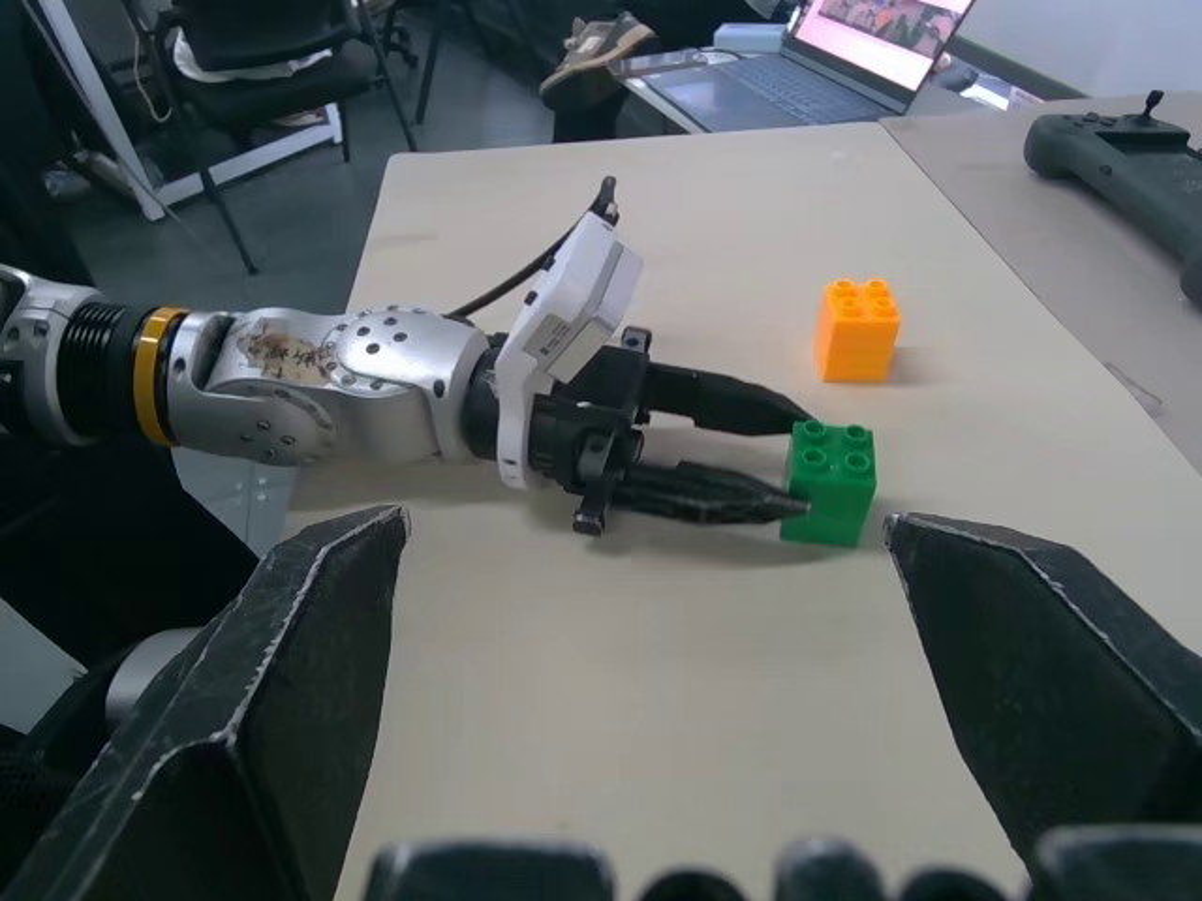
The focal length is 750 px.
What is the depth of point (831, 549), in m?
0.291
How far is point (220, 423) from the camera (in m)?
0.297
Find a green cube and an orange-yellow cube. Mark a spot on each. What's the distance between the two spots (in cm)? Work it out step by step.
Green cube: pixel (832, 460), depth ≈ 27.9 cm
Orange-yellow cube: pixel (861, 320), depth ≈ 34.3 cm
Difference across the image ≈ 7.3 cm
Depth difference = 34.3 − 27.9 = 6.4 cm
Distance = √(difference across the image² + depth difference²) = √(7.3² + 6.4²) = 9.7 cm
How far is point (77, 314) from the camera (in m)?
0.294
